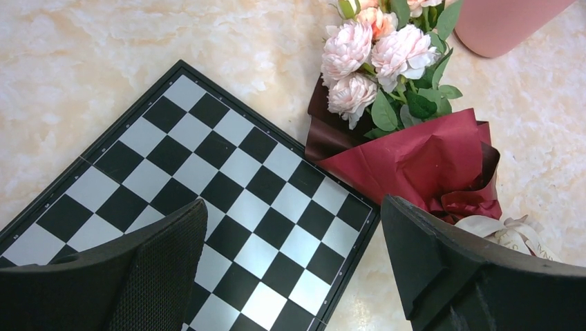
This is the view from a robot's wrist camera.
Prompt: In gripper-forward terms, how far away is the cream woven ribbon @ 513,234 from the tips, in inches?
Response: About 2.8 in, forward only.

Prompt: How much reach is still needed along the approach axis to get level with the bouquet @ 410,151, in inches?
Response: The bouquet @ 410,151 is 5.1 in ahead.

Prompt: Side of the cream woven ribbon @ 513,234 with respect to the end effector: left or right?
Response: That's right.

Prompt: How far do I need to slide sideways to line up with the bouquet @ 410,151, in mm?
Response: About 116 mm to the right.

